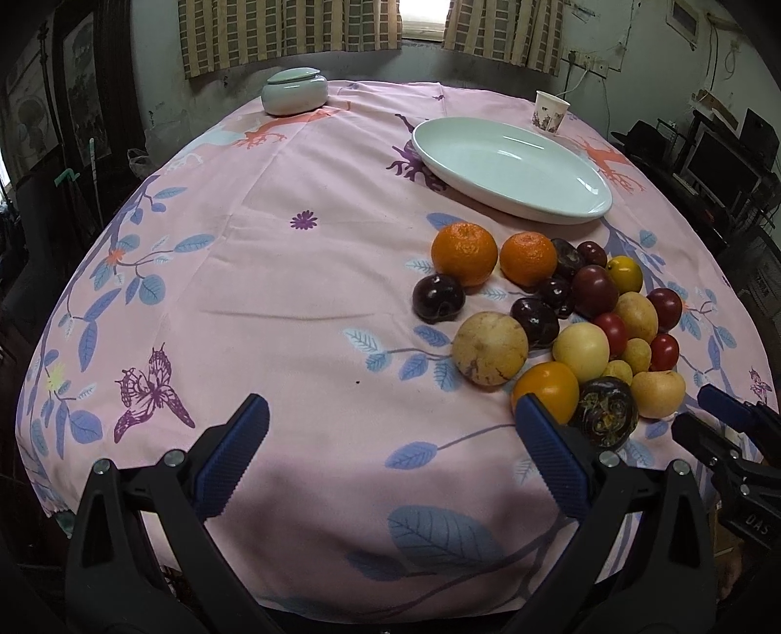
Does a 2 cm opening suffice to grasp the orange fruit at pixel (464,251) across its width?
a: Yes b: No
b: No
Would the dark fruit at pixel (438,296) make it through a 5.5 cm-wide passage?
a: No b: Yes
b: Yes
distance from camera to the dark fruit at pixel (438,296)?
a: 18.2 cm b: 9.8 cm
a: 18.2 cm
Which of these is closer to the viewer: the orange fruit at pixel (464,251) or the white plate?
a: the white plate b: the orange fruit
b: the orange fruit
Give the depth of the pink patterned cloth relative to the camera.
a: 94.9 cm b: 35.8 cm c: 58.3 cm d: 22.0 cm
d: 22.0 cm
